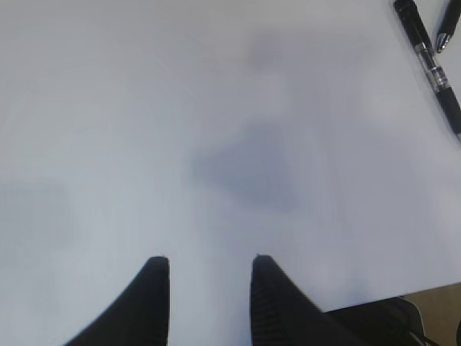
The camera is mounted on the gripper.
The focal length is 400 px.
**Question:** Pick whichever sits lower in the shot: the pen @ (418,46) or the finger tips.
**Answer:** In the shot, the finger tips appear lower than the pen @ (418,46).

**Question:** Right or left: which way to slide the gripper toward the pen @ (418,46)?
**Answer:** Hmm, right.

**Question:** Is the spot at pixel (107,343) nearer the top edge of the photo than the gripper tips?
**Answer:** No.

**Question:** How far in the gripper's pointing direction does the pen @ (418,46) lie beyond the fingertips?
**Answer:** Estimated 253 millimetres.

